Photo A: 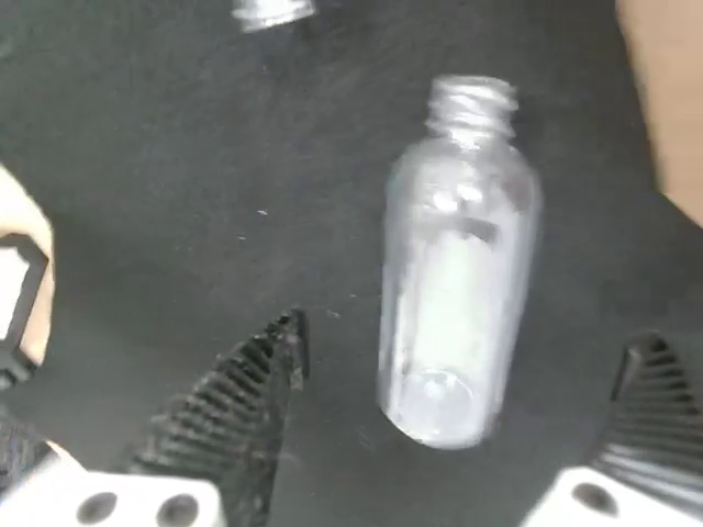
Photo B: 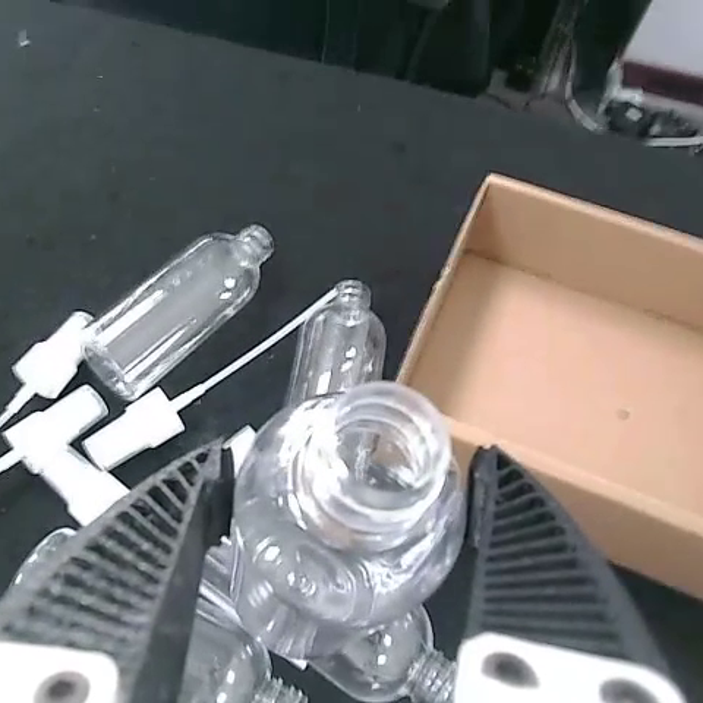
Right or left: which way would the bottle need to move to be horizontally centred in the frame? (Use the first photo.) left
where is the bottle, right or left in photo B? left
